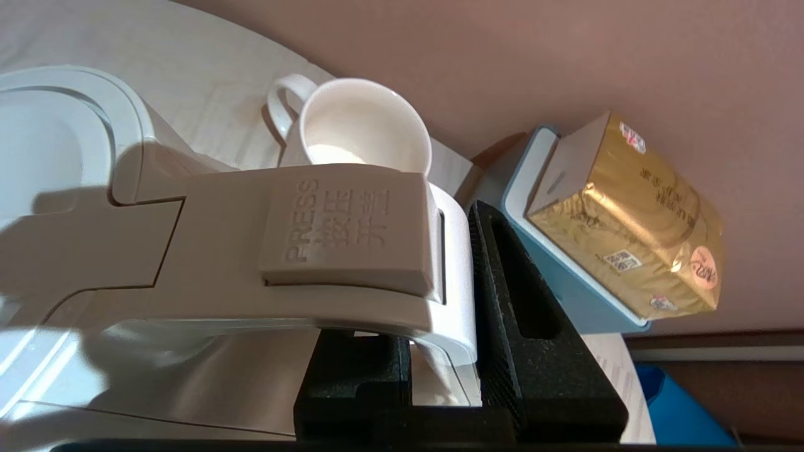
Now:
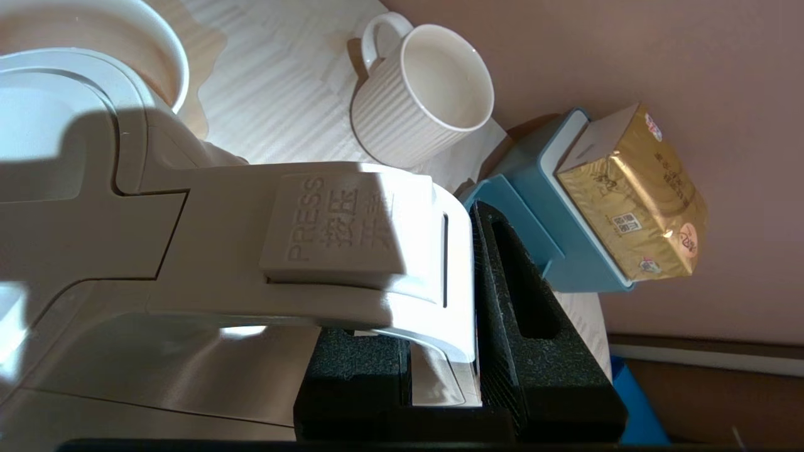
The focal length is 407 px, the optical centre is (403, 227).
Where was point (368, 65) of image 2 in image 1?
[283, 133]
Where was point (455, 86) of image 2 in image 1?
[389, 136]
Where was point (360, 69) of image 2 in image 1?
[278, 139]
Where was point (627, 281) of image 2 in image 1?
[640, 320]
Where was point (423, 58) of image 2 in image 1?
[344, 112]
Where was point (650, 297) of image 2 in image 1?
hidden
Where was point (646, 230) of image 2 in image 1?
[648, 267]
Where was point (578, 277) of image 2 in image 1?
[583, 320]
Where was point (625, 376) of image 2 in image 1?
[668, 382]
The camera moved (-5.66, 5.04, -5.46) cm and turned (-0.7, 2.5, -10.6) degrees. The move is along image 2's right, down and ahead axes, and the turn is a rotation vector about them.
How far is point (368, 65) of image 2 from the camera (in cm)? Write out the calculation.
Match in image 1: (283, 133)
Lens distortion: small
Without the rotation = (283, 133) rotated by (0.7, -2.5, 10.6) degrees = (283, 104)
Parallax in x = 283 − 368 = -85 px
Pixels from centre = 283 − 403 = -120 px
Depth = (focal length × move right − pixels from centre × move ahead) / parallax = (407 × (-5.66) − (-120) × (-5.46)) / (-85) = (-2303.62 − 655.2) / (-85) = -2958.82 / (-85) = 34.8 cm
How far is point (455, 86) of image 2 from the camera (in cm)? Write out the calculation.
Match in image 1: (389, 136)
Lens distortion: small
Without the rotation = (389, 136) rotated by (0.7, -2.5, 10.6) degrees = (389, 128)
Parallax in x = 389 − 455 = -66 px
Pixels from centre = 389 − 403 = -14 px
Depth = (focal length × move right − pixels from centre × move ahead) / parallax = (407 × (-5.66) − (-14) × (-5.46)) / (-66) = (-2303.62 − 76.44) / (-66) = -2380.06 / (-66) = 36.1 cm
